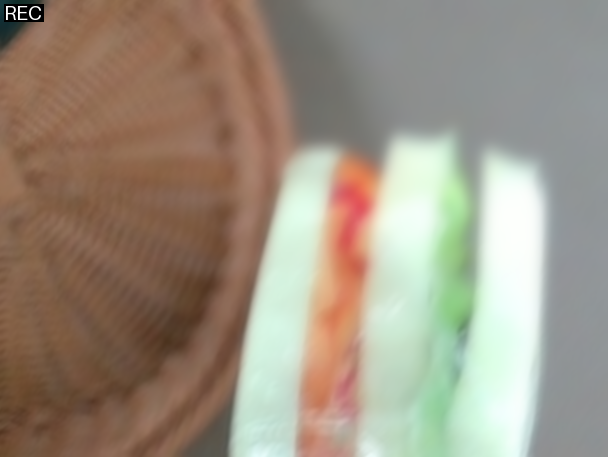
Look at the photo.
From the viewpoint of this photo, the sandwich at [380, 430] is 0.125 m away.
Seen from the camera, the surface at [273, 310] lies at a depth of 0.140 m.
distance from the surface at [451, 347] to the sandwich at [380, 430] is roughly 0.018 m
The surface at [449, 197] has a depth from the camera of 0.157 m.
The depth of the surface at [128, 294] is 0.424 m.
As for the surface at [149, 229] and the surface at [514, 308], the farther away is the surface at [149, 229].
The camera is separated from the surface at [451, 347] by 0.134 m.
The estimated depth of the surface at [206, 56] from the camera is 0.416 m.
